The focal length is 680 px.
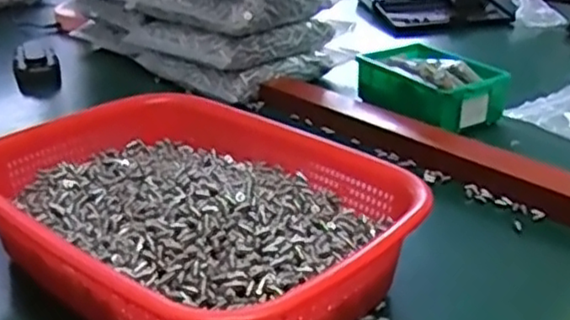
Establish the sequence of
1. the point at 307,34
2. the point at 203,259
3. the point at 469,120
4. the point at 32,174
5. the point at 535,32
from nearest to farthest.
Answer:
the point at 203,259 < the point at 32,174 < the point at 469,120 < the point at 307,34 < the point at 535,32

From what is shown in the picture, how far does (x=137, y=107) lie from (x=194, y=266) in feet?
0.692

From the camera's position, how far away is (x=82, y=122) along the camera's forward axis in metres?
0.540

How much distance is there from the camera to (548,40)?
103.9 cm

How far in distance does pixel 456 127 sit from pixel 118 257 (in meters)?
0.394

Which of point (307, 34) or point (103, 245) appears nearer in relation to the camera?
point (103, 245)

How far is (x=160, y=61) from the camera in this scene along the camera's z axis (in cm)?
83.6

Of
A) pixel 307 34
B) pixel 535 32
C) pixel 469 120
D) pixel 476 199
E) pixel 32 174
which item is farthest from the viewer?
pixel 535 32

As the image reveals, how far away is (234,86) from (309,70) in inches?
4.57

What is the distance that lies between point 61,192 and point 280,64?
0.365m

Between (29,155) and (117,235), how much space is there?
12.9cm

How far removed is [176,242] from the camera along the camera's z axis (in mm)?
405

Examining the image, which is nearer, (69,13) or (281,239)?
(281,239)

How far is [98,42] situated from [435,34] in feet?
1.626

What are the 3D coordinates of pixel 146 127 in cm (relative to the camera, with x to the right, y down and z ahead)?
(-11.6, -2.7, 56.6)

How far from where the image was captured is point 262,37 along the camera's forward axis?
0.756 m

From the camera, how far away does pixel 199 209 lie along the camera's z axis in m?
0.426

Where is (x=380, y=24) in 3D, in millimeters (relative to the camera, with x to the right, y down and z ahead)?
(160, -228, 1141)

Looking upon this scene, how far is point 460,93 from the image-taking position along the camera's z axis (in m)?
0.660

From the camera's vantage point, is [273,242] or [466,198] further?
[466,198]

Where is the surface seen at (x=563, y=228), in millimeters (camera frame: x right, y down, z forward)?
(216, 53, 521)

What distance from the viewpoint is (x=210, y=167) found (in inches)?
19.79

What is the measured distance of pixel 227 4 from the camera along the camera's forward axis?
0.721 m
